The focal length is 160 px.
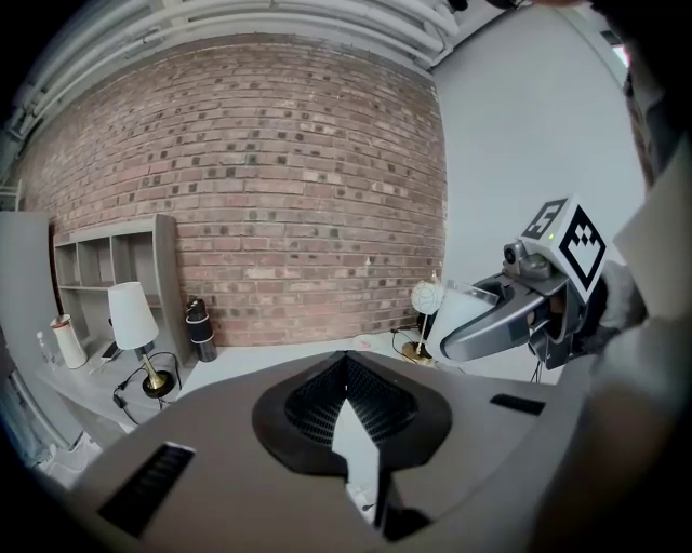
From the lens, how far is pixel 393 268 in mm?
816

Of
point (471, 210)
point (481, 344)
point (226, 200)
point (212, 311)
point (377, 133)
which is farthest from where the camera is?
point (471, 210)

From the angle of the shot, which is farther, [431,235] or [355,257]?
[431,235]

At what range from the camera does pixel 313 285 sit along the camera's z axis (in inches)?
27.49

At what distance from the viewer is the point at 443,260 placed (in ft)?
3.040

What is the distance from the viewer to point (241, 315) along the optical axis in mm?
621

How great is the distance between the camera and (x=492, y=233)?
0.623 metres

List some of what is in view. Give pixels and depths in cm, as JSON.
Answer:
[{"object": "cup", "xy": [464, 315], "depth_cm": 12.7}]

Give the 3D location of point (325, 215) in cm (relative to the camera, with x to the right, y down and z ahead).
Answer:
(-7.9, -25.5, 65.7)

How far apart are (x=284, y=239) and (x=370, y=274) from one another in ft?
1.375

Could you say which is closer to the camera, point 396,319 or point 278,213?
point 278,213

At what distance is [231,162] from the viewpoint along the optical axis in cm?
49.0

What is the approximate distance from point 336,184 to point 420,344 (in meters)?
0.786

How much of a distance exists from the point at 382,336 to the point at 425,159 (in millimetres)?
1027

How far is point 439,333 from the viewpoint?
0.470ft

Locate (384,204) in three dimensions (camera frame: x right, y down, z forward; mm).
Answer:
(189, -343, 733)

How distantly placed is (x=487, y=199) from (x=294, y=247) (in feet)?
3.156

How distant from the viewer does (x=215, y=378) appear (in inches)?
17.14
